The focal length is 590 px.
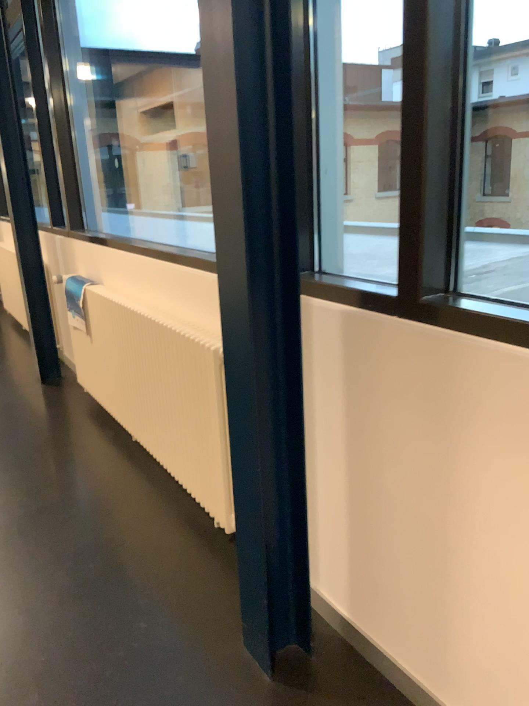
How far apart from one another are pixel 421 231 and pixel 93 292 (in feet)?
8.19

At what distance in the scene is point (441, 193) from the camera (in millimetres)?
1300

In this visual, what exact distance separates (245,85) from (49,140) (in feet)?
10.7

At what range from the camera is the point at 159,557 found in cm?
225

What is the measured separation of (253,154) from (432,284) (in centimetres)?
51

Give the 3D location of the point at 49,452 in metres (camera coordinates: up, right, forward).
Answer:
(-0.58, -1.16, 3.19)

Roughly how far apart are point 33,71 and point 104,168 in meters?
0.76

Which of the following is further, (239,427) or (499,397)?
(239,427)

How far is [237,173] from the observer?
1329 millimetres

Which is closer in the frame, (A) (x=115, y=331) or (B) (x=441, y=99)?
(B) (x=441, y=99)

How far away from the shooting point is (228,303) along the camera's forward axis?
4.73ft

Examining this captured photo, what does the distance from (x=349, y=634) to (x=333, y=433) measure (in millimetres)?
635

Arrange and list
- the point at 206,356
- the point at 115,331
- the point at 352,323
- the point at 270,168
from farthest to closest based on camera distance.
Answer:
the point at 115,331, the point at 206,356, the point at 352,323, the point at 270,168

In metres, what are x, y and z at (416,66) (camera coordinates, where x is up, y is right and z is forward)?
(0.59, 0.32, 1.24)

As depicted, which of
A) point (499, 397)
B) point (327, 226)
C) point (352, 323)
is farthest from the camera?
point (327, 226)

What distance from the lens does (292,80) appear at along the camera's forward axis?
56.4 inches

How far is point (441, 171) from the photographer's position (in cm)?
129

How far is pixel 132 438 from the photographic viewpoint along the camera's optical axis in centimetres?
327

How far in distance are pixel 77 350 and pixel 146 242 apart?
54.8 inches

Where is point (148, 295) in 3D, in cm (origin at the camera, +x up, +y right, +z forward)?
(24, -55, 280)

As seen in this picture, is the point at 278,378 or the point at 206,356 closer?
the point at 278,378

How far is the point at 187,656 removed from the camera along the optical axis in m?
1.79

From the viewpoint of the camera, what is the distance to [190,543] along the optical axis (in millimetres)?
2336
